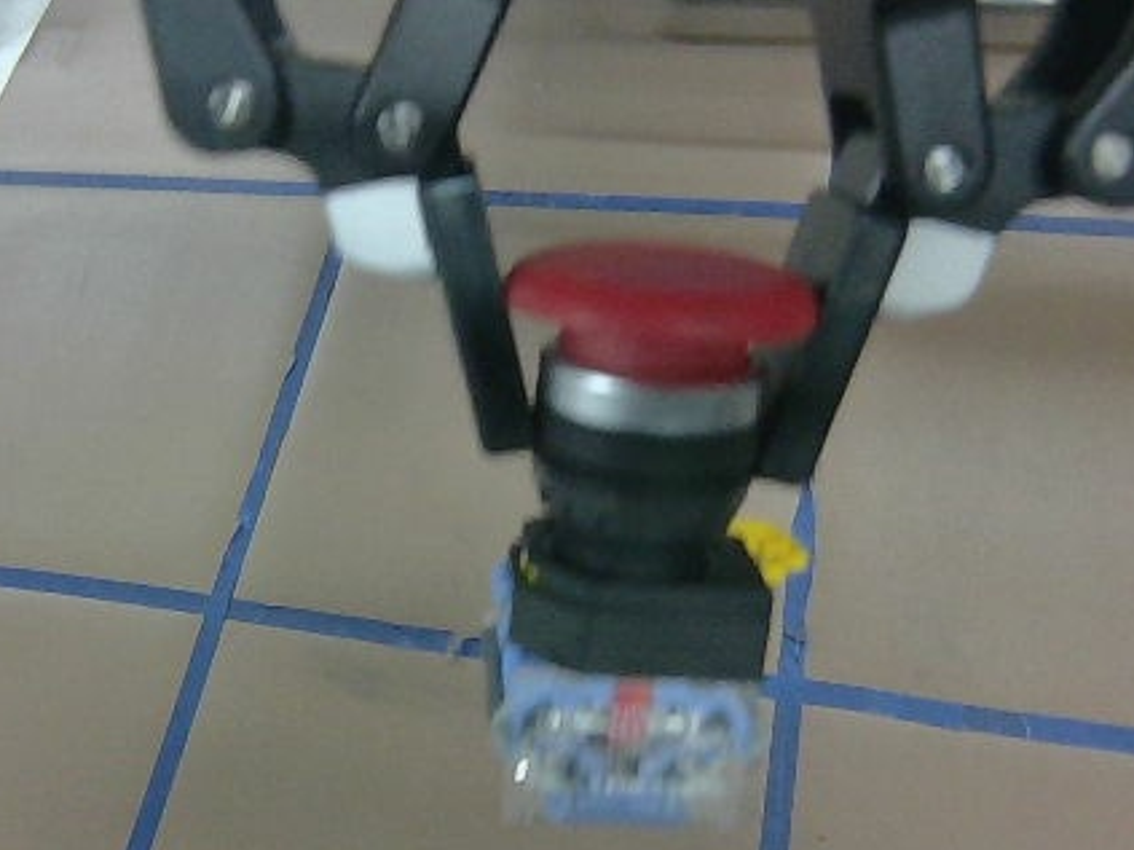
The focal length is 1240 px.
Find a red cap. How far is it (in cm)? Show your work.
Location: (599, 293)
Edge pixels: (529, 313), (816, 313)
Size in the image = 816 - 529 = 287 px
Real size ≈ 4.7 cm
Depth = focal length · real size / size in the image = 1240 · 4.7 / 287 = 20.3 cm
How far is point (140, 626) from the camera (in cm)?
53.5
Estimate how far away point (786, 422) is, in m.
0.209
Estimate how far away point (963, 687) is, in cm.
46.3
